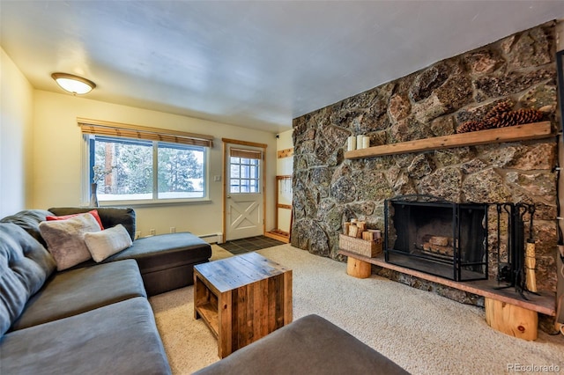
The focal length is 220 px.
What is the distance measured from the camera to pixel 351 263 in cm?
269

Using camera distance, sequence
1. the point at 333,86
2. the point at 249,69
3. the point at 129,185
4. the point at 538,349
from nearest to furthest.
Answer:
1. the point at 538,349
2. the point at 249,69
3. the point at 333,86
4. the point at 129,185

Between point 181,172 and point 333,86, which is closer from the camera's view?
point 333,86

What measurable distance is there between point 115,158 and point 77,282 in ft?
7.79

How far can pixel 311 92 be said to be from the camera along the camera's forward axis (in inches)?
115

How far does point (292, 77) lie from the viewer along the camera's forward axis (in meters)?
2.50

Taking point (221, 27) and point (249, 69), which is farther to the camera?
point (249, 69)

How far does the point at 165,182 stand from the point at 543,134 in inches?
178

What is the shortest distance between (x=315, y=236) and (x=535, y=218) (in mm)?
2388

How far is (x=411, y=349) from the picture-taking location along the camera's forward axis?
59.1 inches

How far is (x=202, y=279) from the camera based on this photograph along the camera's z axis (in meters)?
1.71

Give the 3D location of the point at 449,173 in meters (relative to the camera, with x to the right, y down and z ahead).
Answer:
(1.65, -0.13, 2.13)

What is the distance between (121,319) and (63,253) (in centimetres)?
121

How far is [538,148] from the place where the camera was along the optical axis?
171cm

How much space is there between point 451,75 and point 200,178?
12.8 ft

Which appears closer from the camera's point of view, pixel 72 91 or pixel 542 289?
pixel 542 289

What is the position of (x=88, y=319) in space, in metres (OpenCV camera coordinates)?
(-1.00, 0.68, 1.12)

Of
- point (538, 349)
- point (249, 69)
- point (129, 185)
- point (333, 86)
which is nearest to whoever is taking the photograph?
point (538, 349)

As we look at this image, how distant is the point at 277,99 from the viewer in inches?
123

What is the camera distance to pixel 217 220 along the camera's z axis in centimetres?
430

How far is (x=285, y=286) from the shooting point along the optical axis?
5.55 ft

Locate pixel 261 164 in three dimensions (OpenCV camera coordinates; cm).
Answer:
(-47, -53, 491)

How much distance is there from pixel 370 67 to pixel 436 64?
636 mm
